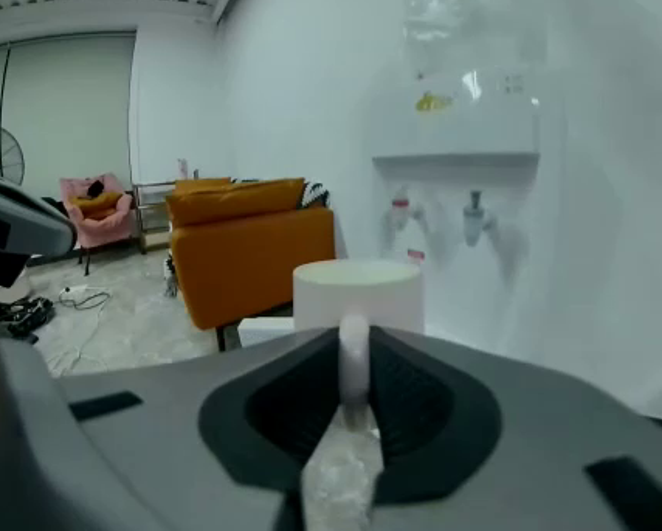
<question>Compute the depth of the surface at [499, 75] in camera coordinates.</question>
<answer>158 mm</answer>
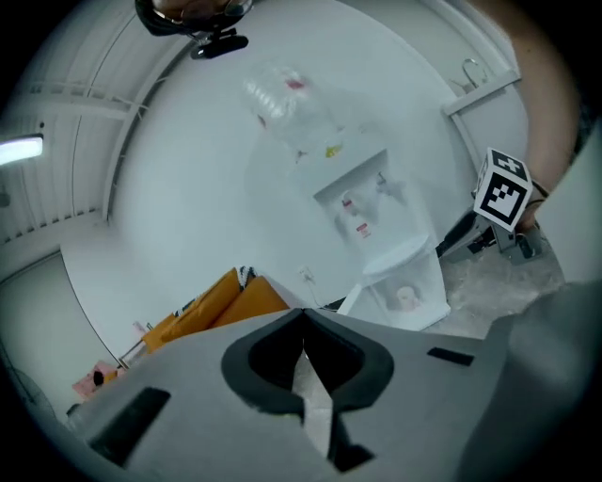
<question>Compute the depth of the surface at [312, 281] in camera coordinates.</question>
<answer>899 mm</answer>
